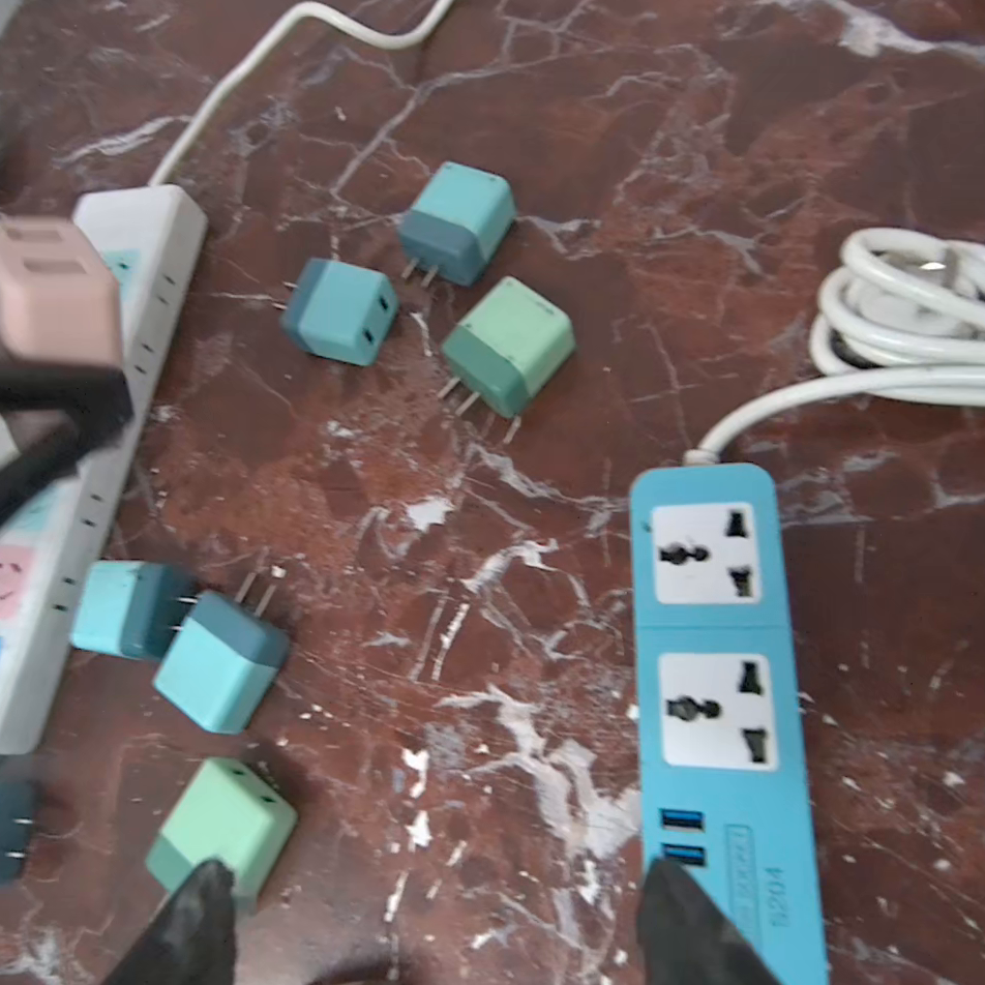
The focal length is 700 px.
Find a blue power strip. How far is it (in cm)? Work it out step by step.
Pixel: (726, 809)
Edge pixels: (641, 752), (802, 735)
Span in pixels = √((802 - 641)² + (752 - 735)²) = 162 px
Real span ≈ 5.0 cm
Depth = focal length × real span / span in pixels = 700 × 5.0 / 162 = 21.6 cm
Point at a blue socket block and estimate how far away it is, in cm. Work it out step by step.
Pixel: (222, 662)
Edge pixels: (175, 639), (264, 692)
Span in pixels = √((264 - 175)² + (692 - 639)²) = 104 px
Real span ≈ 4.5 cm
Depth = focal length × real span / span in pixels = 700 × 4.5 / 104 = 30.3 cm
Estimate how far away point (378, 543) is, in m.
0.32
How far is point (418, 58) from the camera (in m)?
0.43
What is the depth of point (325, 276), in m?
0.35
